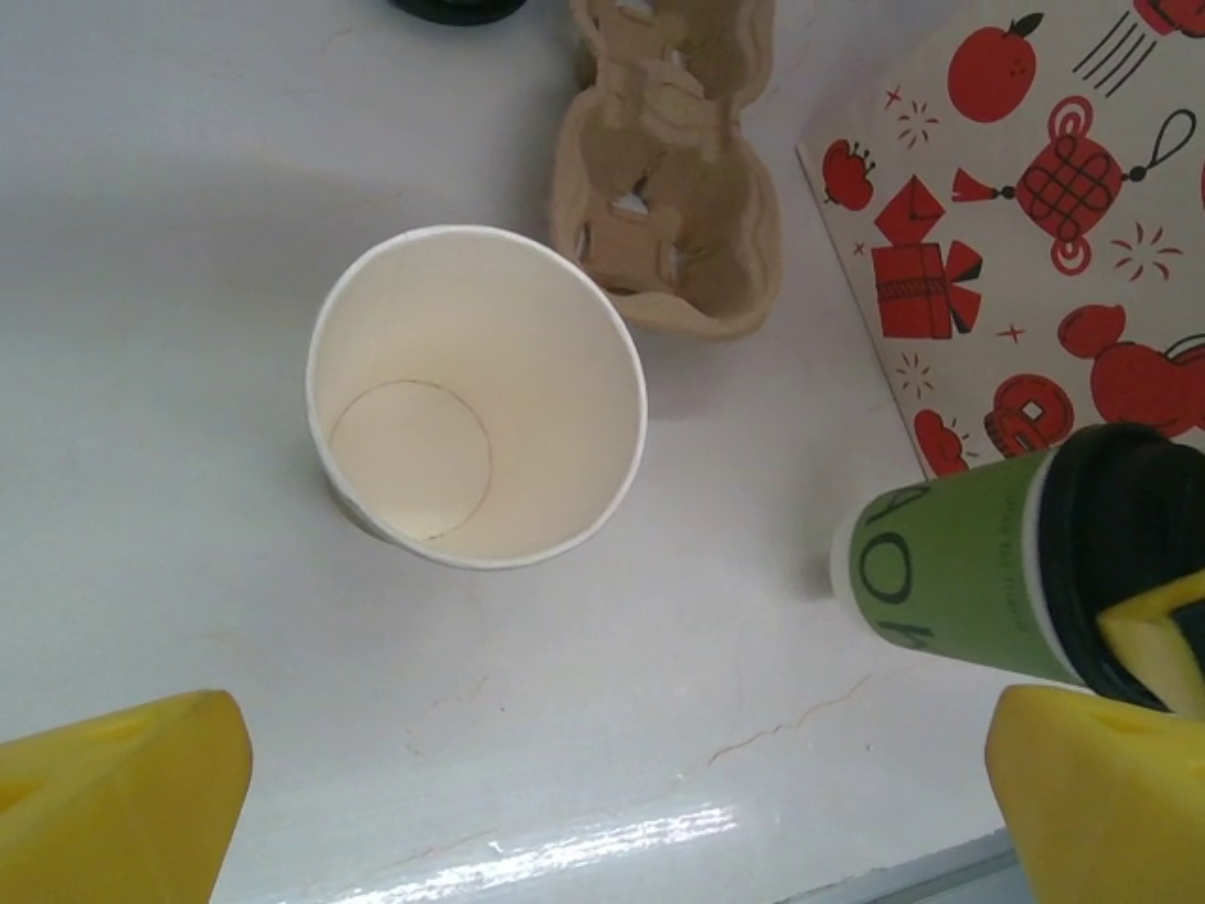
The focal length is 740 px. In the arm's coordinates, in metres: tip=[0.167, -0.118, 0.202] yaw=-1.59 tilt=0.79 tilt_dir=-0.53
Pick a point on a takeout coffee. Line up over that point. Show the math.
Takeout coffee: at (951, 575)
Spot straight below the gripper: (379, 656)
Error right in the picture ≈ 0.172 m
Error up in the picture ≈ 0.025 m
Picture right, in the arm's axes = (cos(yaw), sin(yaw)) = (cos(-1.59), sin(-1.59)) = (-0.019, -1.000)
Picture up, in the arm's axes = (-sin(yaw), cos(yaw)) = (1.000, -0.019)
Move = error right * picture right + error up * picture up = 0.172 * (-0.019, -1.000) + 0.025 * (1.000, -0.019) = (0.022, -0.172) m
Target = tip + move = (0.167, -0.118) + (0.022, -0.172) = (0.189, -0.290) m
Distance to move = sqrt(0.022^2 + (-0.172)^2) = 0.173 m
Lined up before the move (within 0.02 m)? 0.173 >= 0.02, so no
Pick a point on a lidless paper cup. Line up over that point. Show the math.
Lidless paper cup: at (471, 396)
Spot straight below the gripper: (379, 656)
Error right in the picture ≈ 0.027 m
Error up in the picture ≈ 0.096 m
Picture right, in the arm's axes = (cos(yaw), sin(yaw)) = (cos(-1.59), sin(-1.59)) = (-0.019, -1.000)
Picture up, in the arm's axes = (-sin(yaw), cos(yaw)) = (1.000, -0.019)
Move = error right * picture right + error up * picture up = 0.027 * (-0.019, -1.000) + 0.096 * (1.000, -0.019) = (0.095, -0.029) m
Target = tip + move = (0.167, -0.118) + (0.095, -0.029) = (0.262, -0.147) m
Distance to move = sqrt(0.095^2 + (-0.029)^2) = 0.099 m
Lined up before the move (within 0.02 m)? 0.099 >= 0.02, so no
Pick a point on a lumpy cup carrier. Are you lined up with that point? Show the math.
Lumpy cup carrier: at (669, 170)
Spot straight below the gripper: (379, 656)
Error right in the picture ≈ 0.109 m
Error up in the picture ≈ 0.205 m
Picture right, in the arm's axes = (cos(yaw), sin(yaw)) = (cos(-1.59), sin(-1.59)) = (-0.019, -1.000)
Picture up, in the arm's axes = (-sin(yaw), cos(yaw)) = (1.000, -0.019)
Move = error right * picture right + error up * picture up = 0.109 * (-0.019, -1.000) + 0.205 * (1.000, -0.019) = (0.203, -0.113) m
Target = tip + move = (0.167, -0.118) + (0.203, -0.113) = (0.370, -0.231) m
Distance to move = sqrt(0.203^2 + (-0.113)^2) = 0.232 m
Lined up (within 0.02 m)? 0.232 >= 0.02, so no
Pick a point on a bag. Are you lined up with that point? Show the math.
Bag: at (1055, 208)
Spot straight below the gripper: (379, 656)
Error right in the picture ≈ 0.231 m
Error up in the picture ≈ 0.167 m
Picture right, in the arm's axes = (cos(yaw), sin(yaw)) = (cos(-1.59), sin(-1.59)) = (-0.019, -1.000)
Picture up, in the arm's axes = (-sin(yaw), cos(yaw)) = (1.000, -0.019)
Move = error right * picture right + error up * picture up = 0.231 * (-0.019, -1.000) + 0.167 * (1.000, -0.019) = (0.163, -0.234) m
Target = tip + move = (0.167, -0.118) + (0.163, -0.234) = (0.330, -0.352) m
Distance to move = sqrt(0.163^2 + (-0.234)^2) = 0.285 m
Lined up (within 0.02 m)? 0.285 >= 0.02, so no
